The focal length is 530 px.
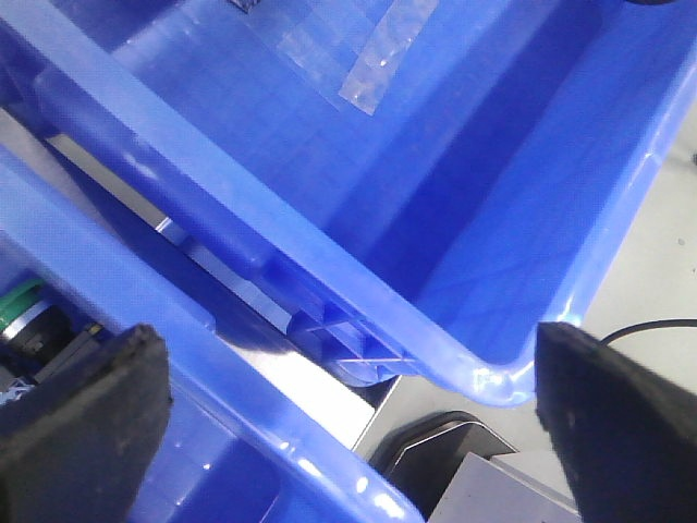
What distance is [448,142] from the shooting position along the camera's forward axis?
1.339 ft

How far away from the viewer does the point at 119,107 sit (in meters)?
0.179

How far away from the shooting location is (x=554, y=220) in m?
0.265

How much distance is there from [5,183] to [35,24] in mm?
56

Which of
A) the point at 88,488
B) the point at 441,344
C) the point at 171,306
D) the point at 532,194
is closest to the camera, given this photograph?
the point at 88,488

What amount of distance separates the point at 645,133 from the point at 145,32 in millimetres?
303

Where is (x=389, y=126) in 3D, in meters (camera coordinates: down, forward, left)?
(-0.082, 0.398, -0.030)

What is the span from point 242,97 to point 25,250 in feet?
0.757

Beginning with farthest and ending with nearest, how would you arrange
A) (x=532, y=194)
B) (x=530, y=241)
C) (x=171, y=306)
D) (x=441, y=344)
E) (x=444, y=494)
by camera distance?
(x=444, y=494)
(x=532, y=194)
(x=530, y=241)
(x=441, y=344)
(x=171, y=306)

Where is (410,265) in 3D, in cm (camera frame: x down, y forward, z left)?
(1.9, 37.1, -4.2)

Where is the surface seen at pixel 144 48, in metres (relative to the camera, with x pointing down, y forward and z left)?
(-0.123, 0.351, 0.134)

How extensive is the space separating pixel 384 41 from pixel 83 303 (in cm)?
31.9

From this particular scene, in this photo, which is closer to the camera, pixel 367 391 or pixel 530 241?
pixel 530 241

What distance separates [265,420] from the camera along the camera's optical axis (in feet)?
0.556

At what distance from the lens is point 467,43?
44.1 cm

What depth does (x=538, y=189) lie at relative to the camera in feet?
1.041

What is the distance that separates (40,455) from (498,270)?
0.795 ft

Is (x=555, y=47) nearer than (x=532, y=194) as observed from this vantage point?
No

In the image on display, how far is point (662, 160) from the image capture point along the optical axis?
0.248 metres

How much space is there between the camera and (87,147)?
204 millimetres

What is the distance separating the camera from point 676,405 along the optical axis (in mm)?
71

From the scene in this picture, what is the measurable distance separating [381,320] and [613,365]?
0.112 metres

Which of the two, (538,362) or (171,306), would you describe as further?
(171,306)
